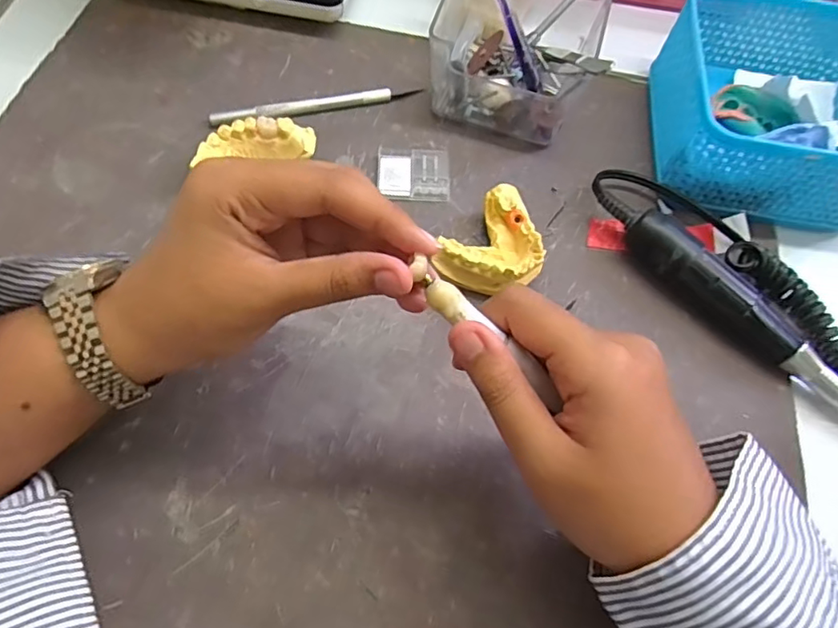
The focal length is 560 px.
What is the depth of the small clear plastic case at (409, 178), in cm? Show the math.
Edges: (376, 174), (449, 174)
Real span ~ 4.5 cm
Span in the image = 449 - 376 = 73 px
Depth = focal length * real span / span in the image = 560 * 4.5 / 73 = 34.5 cm
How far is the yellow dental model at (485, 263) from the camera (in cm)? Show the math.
Edges: (438, 272), (521, 196)
Real span ~ 6.2 cm
Span in the image = sqrt((521 - 438)**2 + (272 - 196)**2) = 113 px
Depth = focal length * real span / span in the image = 560 * 6.2 / 113 = 30.7 cm
